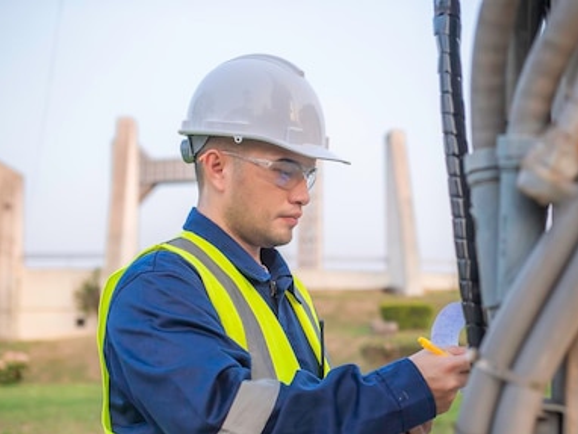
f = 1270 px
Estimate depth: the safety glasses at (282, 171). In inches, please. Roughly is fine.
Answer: Roughly 91 inches.
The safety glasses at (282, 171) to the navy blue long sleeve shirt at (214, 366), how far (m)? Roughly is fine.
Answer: 0.49 meters or so.
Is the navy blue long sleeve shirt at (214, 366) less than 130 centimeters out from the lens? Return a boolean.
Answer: false
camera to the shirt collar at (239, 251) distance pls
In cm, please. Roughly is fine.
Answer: The depth is 227 centimeters.
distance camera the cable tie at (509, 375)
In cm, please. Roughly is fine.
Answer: Looks like 163 centimeters.
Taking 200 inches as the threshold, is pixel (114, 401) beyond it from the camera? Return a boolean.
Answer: false
